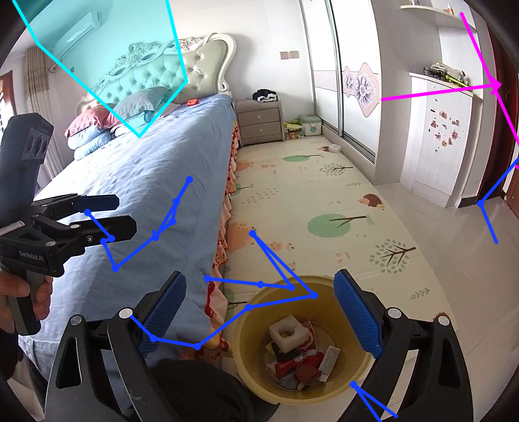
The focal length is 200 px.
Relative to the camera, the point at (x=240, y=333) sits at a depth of 35.5 cm.
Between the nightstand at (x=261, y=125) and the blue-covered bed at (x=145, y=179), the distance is 153.5 cm.
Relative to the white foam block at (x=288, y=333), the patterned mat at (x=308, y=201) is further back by 55.8 cm.
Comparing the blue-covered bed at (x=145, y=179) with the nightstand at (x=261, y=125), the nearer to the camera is the blue-covered bed.
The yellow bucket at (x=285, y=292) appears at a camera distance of 44.1 cm.
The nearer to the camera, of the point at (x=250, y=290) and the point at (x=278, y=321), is the point at (x=278, y=321).
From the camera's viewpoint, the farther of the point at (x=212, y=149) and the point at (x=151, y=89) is the point at (x=151, y=89).
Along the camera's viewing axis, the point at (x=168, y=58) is 135.3 cm out.
